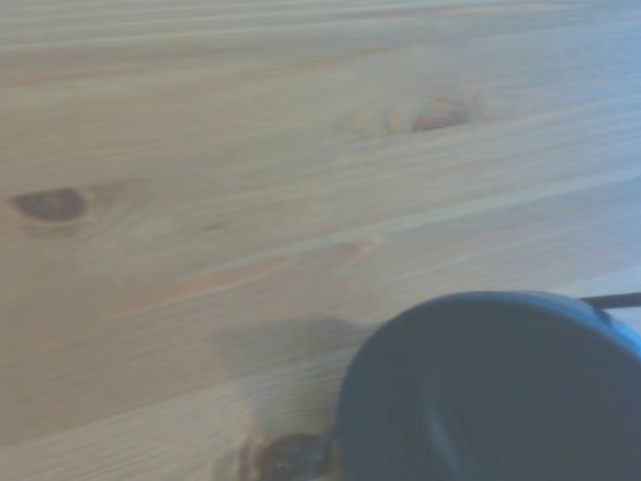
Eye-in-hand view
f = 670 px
what is distance of the spot at pixel column 412, row 157 to the camera
Use inches. Round it. -> The depth of the spot at pixel column 412, row 157 is 13 in.
what is distance of the spot at pixel column 503, row 351 to the camera
Use inches. Round it. -> The depth of the spot at pixel column 503, row 351 is 10 in.
what is distance of the spot at pixel column 20, row 309 to the camera
Use inches. Round it. -> The depth of the spot at pixel column 20, row 309 is 10 in.
what is distance of the spot at pixel column 214, row 416 to the camera
Use inches. Round it. -> The depth of the spot at pixel column 214, row 416 is 10 in.
what is distance of the spot at pixel column 315, row 351 to the camera
Use inches. Round it. -> The depth of the spot at pixel column 315, row 351 is 11 in.
what is distance of the spot at pixel column 107, row 149 to the camera
Use inches. Round it. -> The depth of the spot at pixel column 107, row 149 is 11 in.
